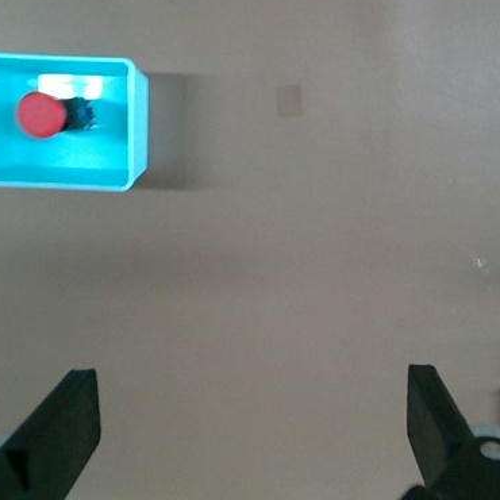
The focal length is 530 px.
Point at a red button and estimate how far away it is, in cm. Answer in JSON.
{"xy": [39, 111], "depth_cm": 41.6}
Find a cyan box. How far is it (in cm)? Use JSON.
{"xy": [103, 158], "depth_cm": 50.6}
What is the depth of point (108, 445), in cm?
54.1
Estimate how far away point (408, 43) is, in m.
0.492
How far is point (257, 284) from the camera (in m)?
0.521
